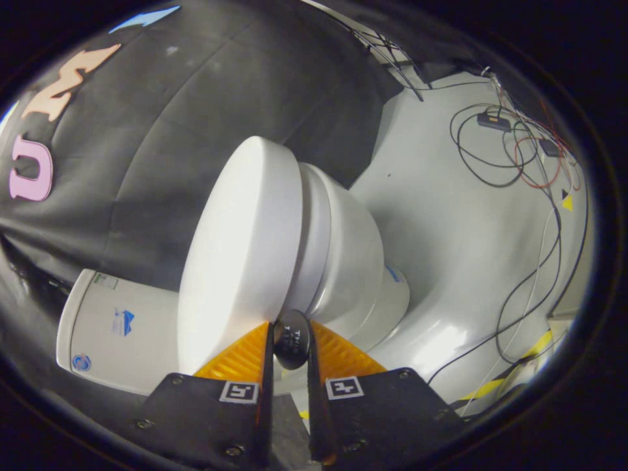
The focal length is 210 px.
As far as I can tell, the pale grey floor at (451,216) is 34.6 cm from the camera.
The scene depth at the point at (337,258) is 14.6 cm.
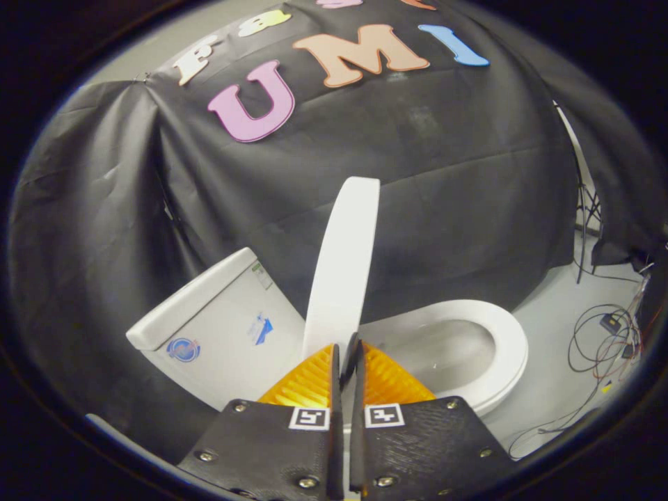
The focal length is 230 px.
As far as I can tell, the point at (507,230) is 51.4 cm from the camera.
The scene depth at the point at (468,227) is 54.5 cm.
